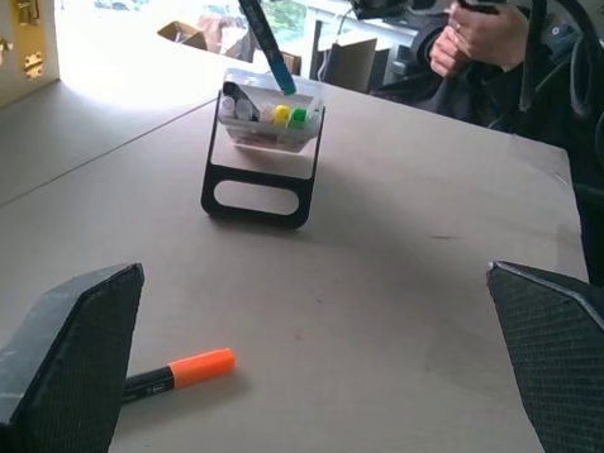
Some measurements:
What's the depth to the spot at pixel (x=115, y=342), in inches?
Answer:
3.2 inches
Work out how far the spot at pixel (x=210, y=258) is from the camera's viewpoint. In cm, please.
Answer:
31.2 centimeters
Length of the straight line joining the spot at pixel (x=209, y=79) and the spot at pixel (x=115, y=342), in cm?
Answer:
54.9 centimeters
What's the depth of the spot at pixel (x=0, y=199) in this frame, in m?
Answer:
0.320 meters
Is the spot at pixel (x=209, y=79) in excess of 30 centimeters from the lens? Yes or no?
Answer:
Yes
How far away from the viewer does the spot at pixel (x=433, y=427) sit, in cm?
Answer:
23.5 centimeters
